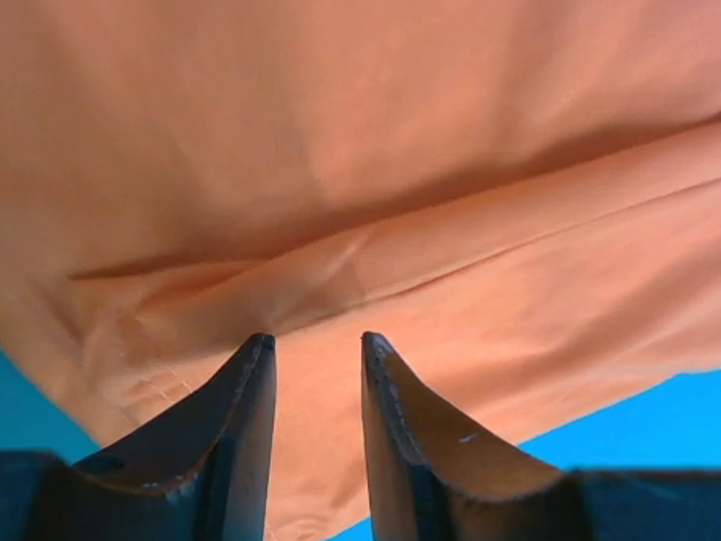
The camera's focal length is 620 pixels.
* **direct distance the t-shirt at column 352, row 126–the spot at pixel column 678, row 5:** 7.7 centimetres
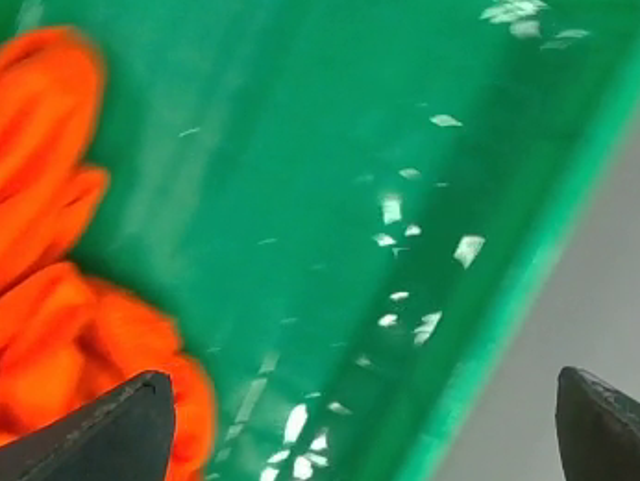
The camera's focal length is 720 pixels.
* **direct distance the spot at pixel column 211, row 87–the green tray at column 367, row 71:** 6.7 centimetres
